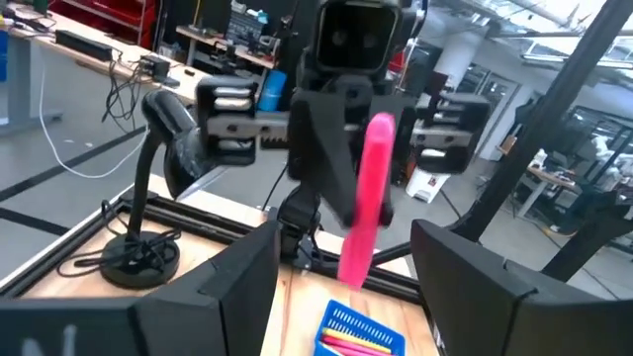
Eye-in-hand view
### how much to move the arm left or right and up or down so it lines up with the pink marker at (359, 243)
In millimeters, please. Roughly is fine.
right by 8 mm, down by 20 mm

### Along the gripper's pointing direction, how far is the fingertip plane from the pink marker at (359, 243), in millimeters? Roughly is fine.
28 mm

